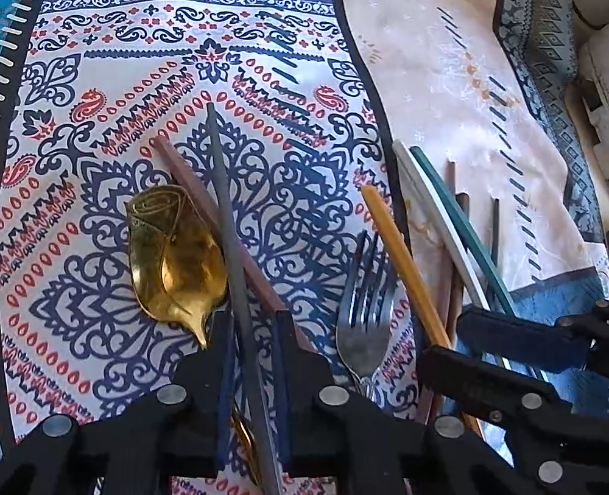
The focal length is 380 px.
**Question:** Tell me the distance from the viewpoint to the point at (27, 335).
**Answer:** about 4.1 inches

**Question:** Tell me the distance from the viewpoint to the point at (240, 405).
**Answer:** about 5.0 inches

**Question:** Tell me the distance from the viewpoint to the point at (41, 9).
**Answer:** about 5.0 inches

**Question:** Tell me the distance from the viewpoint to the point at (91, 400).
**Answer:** about 4.2 inches

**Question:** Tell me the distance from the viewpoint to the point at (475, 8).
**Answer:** about 9.9 inches

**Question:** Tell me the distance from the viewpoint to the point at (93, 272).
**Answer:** about 4.6 inches

